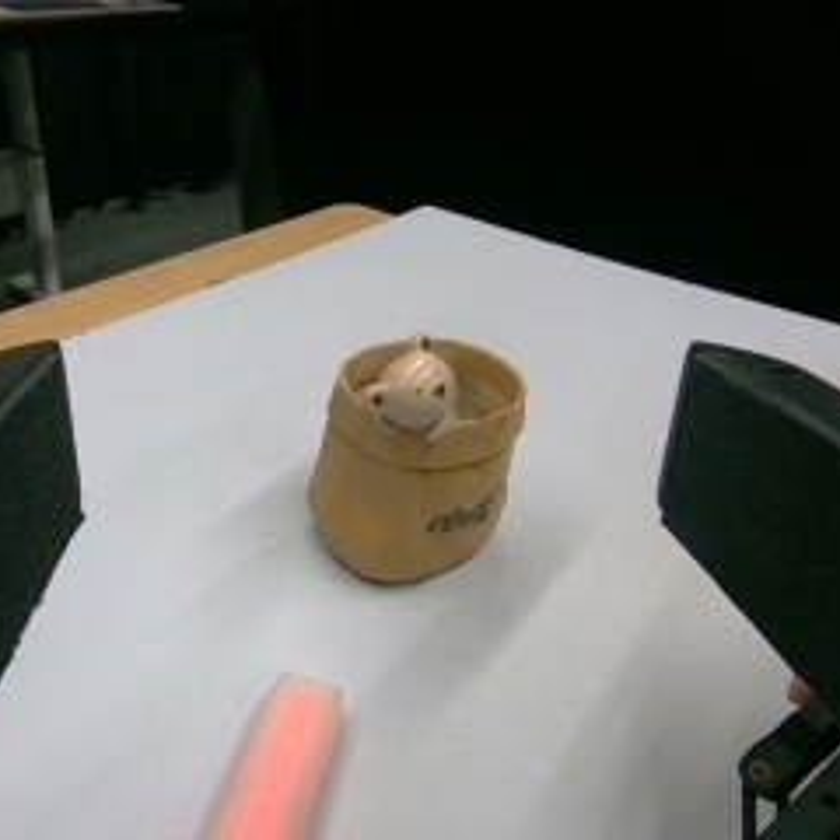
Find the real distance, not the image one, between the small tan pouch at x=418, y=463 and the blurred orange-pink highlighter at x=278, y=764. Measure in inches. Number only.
4.5
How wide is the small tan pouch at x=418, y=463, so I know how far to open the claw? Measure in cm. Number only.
7.5
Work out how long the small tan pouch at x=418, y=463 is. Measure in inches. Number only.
4.3
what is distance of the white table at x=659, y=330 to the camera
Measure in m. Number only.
0.536
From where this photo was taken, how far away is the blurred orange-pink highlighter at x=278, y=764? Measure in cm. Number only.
23.2
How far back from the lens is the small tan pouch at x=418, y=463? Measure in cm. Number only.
28.3
